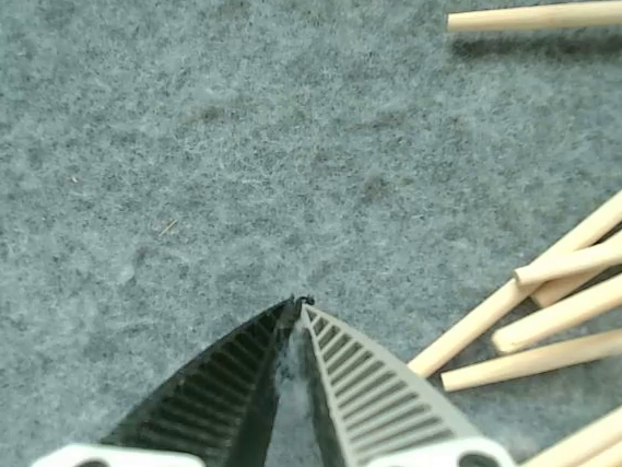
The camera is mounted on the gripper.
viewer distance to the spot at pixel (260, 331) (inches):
4.5
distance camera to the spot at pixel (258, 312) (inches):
5.2
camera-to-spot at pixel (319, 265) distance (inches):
5.2
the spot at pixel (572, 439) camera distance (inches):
4.6
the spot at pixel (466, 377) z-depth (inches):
4.8
